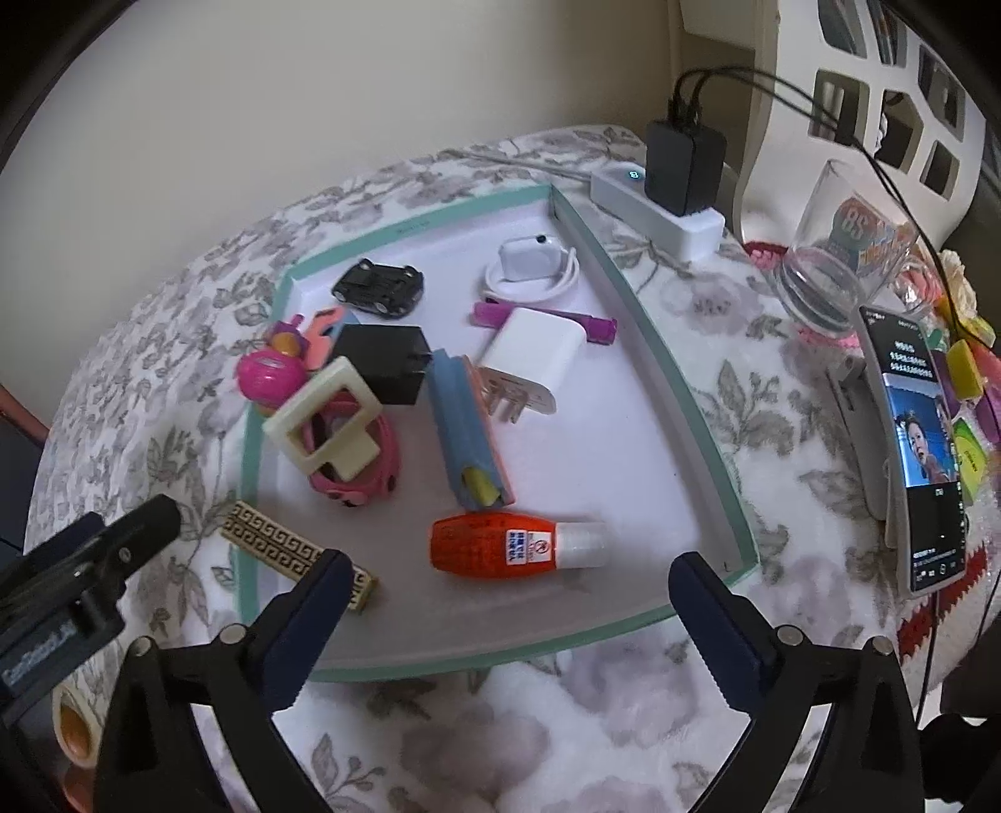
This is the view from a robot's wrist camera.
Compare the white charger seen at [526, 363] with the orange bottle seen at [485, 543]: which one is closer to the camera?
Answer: The orange bottle.
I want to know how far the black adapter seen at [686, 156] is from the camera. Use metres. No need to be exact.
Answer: 0.17 metres.
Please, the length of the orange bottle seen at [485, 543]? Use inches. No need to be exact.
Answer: 3 inches.
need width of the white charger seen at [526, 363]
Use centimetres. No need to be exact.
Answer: 4 centimetres.
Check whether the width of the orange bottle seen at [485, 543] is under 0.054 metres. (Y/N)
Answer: Y.
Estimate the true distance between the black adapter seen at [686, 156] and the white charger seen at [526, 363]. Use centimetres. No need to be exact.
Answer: 17 centimetres.
